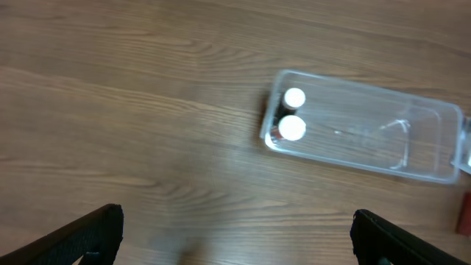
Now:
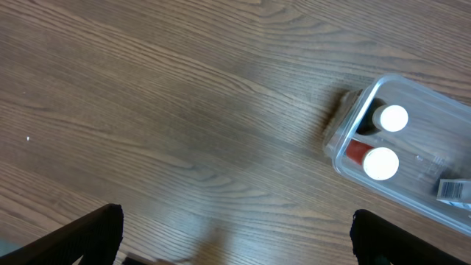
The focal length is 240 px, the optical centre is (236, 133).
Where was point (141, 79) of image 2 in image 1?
[100, 116]
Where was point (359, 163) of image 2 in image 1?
[280, 136]
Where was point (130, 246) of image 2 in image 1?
out of view
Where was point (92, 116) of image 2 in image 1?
[57, 156]
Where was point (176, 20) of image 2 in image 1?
[125, 66]
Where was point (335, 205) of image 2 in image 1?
[286, 190]
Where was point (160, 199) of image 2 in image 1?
[129, 222]
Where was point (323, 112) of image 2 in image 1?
[256, 115]
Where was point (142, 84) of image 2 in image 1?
[102, 120]
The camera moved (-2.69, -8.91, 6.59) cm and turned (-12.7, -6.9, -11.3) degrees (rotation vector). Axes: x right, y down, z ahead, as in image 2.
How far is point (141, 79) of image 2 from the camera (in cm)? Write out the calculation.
Match in image 1: (100, 116)
Lens distortion: small
With the camera's turn undone = (100, 116) rotated by (12.7, 6.9, 11.3) degrees = (141, 40)
Parallax in y = 40 - 79 = -39 px
Pixels from centre = 40 - 133 = -93 px
Depth = (focal length * move down - pixels from centre * move ahead) / parallax = (240 * (-8.91) - (-93) * 6.59) / (-39) = (-2138.4 - (-612.87)) / (-39) = -1525.53 / (-39) = 39.1 cm
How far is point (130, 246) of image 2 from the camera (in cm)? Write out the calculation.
Match in image 1: out of view, so can't triangulate
Depth ≈ 42.4 cm
